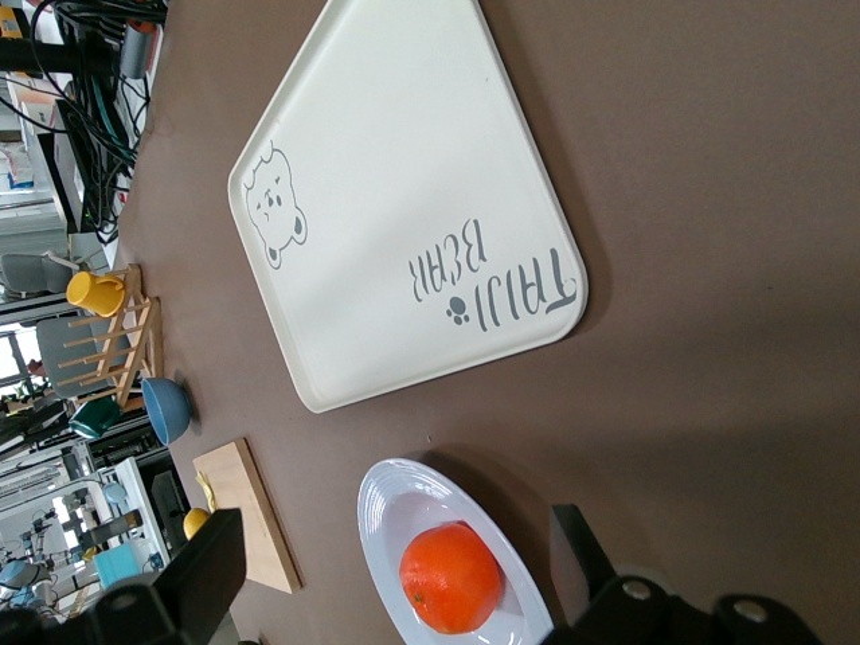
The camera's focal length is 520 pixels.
For avoiding the orange @ [449, 570], which lateral direction is correct for the gripper? Answer in JSON.

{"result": "left"}

Does the plate @ [405, 497] lie within 4.3 inches of the gripper's fingertips in a direct line? Answer in JSON.

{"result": false}

Is the tray @ [413, 255] down or up from the orange @ [449, 570] as it appears in the image? Answer in JSON.

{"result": "up"}

